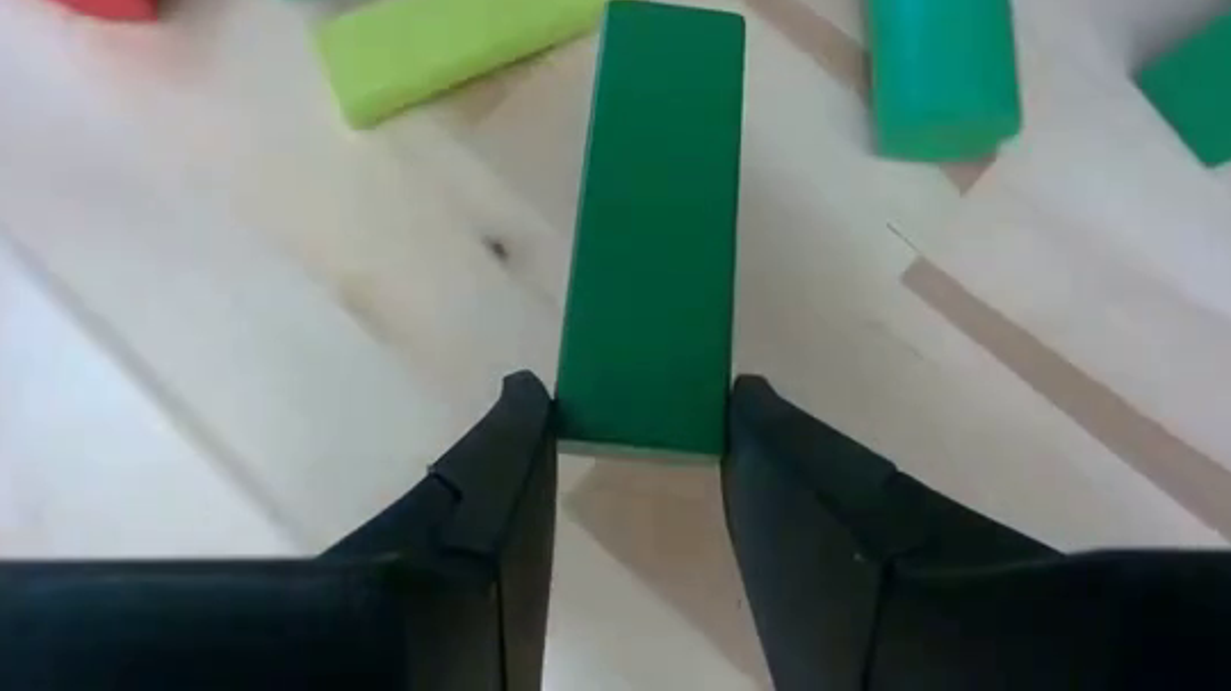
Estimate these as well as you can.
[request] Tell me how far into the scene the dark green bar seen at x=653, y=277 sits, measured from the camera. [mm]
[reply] 114 mm
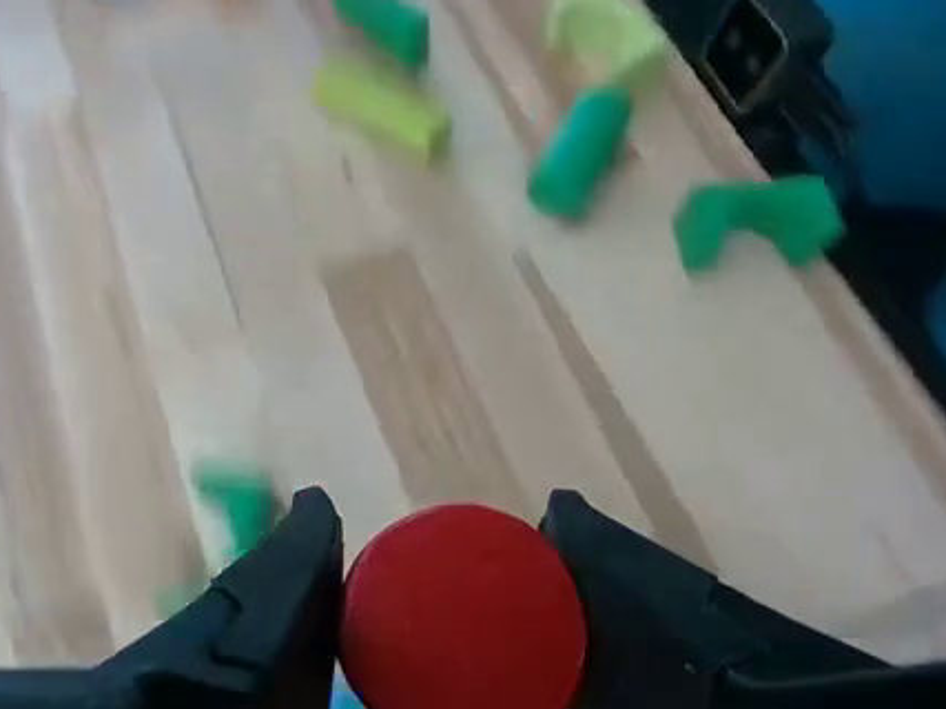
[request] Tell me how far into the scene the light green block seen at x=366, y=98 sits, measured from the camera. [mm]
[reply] 368 mm
